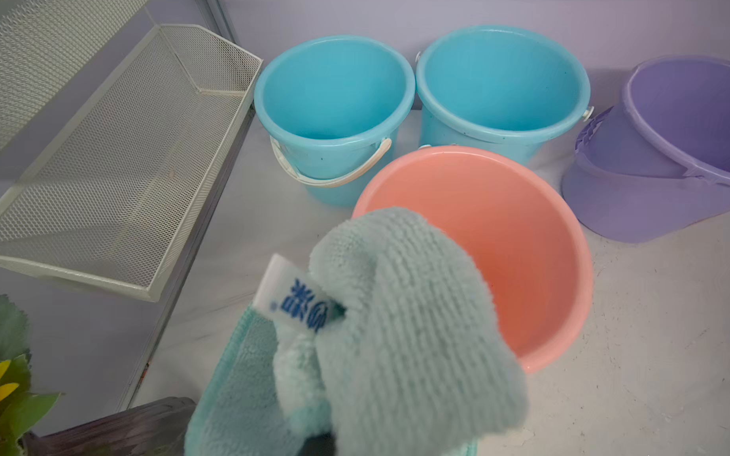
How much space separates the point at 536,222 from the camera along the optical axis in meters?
0.281

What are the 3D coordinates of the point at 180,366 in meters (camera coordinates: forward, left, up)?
(0.381, 0.264, -0.184)

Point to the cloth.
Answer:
[400,317]

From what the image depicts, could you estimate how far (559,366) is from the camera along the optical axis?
14.24 inches

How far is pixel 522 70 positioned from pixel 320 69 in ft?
1.015

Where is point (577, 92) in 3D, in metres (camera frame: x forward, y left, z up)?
(0.342, -0.275, 0.165)

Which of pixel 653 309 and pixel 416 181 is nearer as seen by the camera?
pixel 416 181

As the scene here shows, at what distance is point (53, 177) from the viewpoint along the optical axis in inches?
9.61

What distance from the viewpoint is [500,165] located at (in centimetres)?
28.4

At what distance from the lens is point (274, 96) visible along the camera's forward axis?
0.380 metres

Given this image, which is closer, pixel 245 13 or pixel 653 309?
pixel 653 309

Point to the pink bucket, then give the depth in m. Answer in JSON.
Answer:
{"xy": [502, 236], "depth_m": 0.320}

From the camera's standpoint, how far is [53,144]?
0.246 metres

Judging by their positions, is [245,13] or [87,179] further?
[245,13]

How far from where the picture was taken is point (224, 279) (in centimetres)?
43.6

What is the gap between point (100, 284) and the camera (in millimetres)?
251

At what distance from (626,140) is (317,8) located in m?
0.494

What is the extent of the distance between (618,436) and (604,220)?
0.884ft

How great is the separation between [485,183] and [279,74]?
31.8cm
